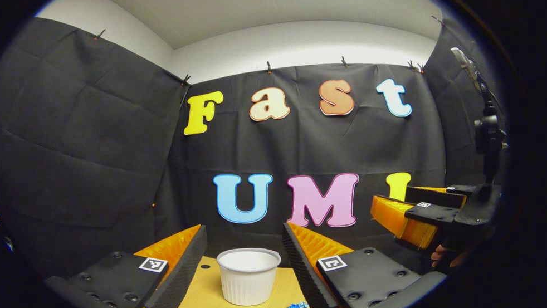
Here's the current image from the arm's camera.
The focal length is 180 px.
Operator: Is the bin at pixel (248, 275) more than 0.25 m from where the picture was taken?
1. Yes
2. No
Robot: 1
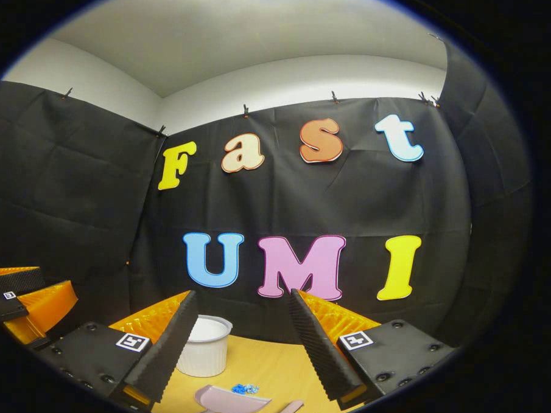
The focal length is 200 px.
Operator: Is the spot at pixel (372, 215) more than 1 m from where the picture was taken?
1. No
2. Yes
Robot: 1
